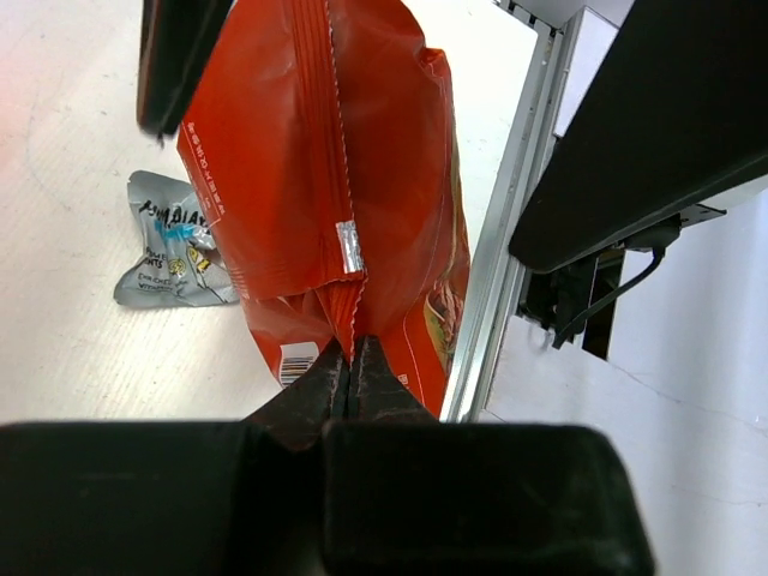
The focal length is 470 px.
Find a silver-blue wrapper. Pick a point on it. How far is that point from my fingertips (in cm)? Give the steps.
Where the fingertips would meet: pixel (358, 345), depth ≈ 14.9 cm
Silver-blue wrapper: pixel (169, 240), depth ≈ 32.6 cm
Ahead = object depth - fingertip depth = 32.6 - 14.9 = 17.7 cm
Right of the fingertips ≈ -13.7 cm
Down from the fingertips ≈ -5.3 cm
Straight-line distance = sqrt(ahead^2 + right^2 + down^2) = sqrt(17.7^2 + (-13.7)^2 + (-5.3)^2) = 23.0 cm
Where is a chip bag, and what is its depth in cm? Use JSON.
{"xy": [313, 180], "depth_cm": 12.1}
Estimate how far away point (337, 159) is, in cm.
11.9
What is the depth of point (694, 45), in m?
0.093
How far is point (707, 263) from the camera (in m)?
0.540
